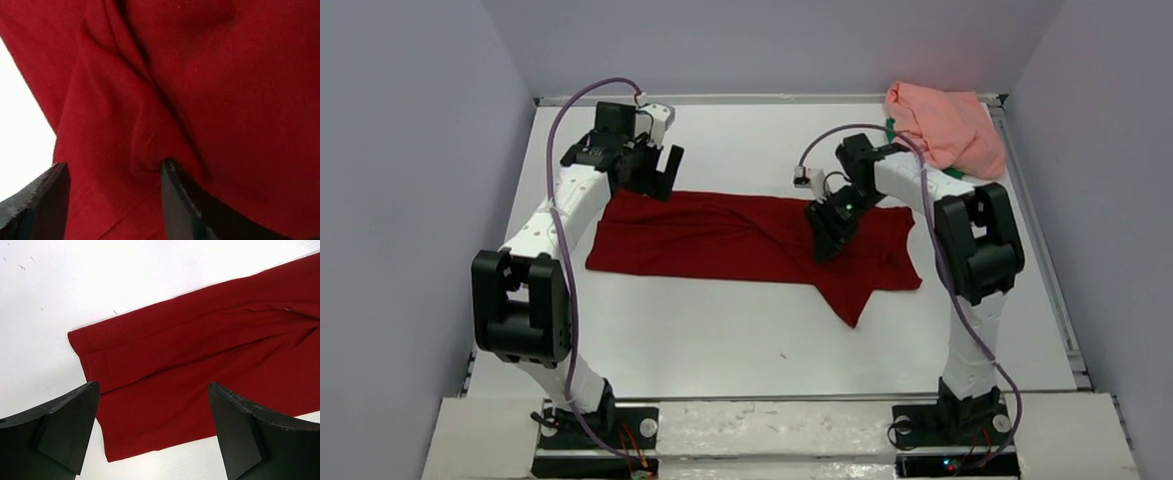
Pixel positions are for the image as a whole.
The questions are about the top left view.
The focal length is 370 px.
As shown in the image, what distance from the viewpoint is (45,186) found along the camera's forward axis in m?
0.11

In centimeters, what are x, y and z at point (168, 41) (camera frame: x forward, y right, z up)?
(13.5, 0.3, 2.8)

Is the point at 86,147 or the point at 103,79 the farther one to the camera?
the point at 86,147

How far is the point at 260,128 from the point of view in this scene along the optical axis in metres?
0.14

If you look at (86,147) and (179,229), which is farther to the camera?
(86,147)

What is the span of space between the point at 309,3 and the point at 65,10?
95 millimetres

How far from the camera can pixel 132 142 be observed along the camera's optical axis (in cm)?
15.7

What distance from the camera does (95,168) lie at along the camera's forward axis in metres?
0.17

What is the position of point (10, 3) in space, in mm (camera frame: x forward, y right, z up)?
(167, -70, 55)

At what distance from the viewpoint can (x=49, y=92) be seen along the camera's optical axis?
178 mm

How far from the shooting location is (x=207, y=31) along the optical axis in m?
0.13

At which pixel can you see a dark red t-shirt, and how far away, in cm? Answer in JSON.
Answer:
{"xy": [276, 36], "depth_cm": 11.9}

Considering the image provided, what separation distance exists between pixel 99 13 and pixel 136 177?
0.07 meters

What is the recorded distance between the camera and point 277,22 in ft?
0.39

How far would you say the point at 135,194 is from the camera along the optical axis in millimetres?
172

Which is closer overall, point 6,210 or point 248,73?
point 6,210

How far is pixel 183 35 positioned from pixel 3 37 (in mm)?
98

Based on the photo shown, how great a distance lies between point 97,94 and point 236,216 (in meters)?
0.08
